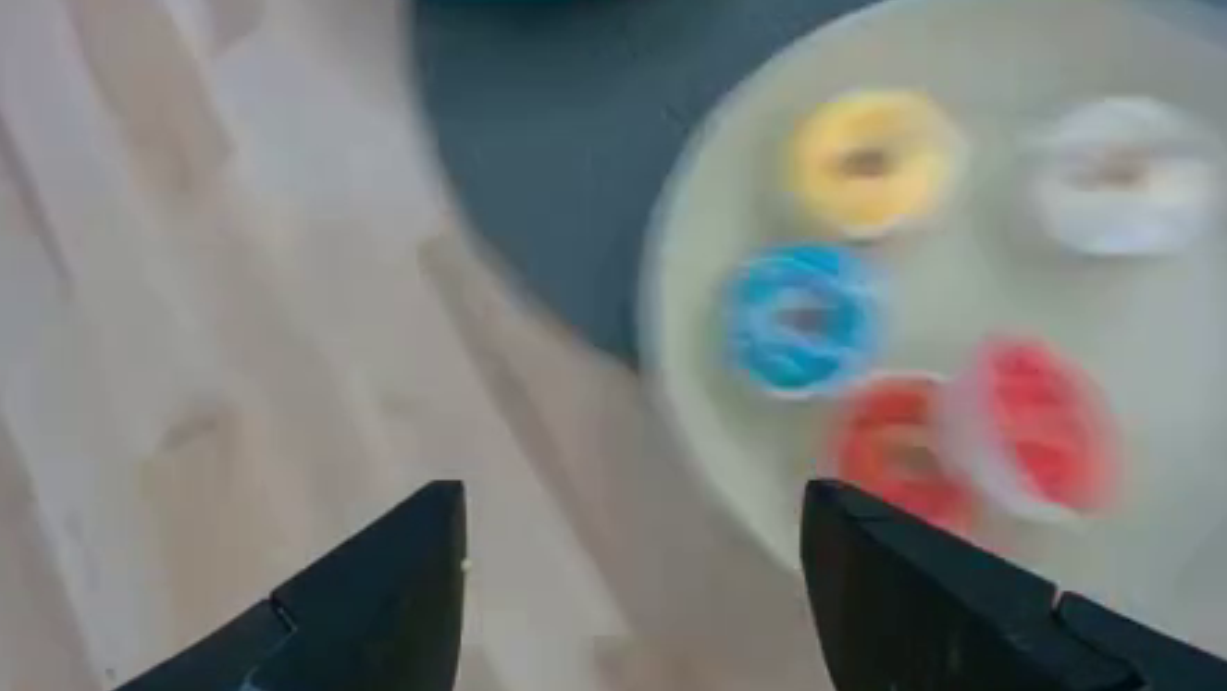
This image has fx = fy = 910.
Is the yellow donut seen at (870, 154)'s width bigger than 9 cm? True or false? false
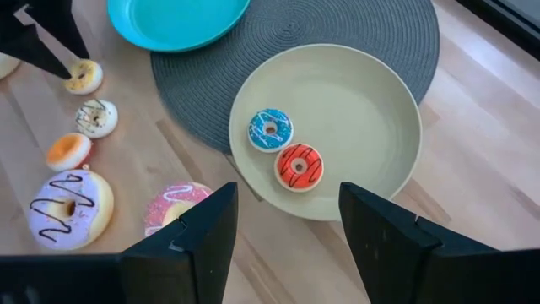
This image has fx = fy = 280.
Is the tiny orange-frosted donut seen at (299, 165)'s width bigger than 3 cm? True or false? true
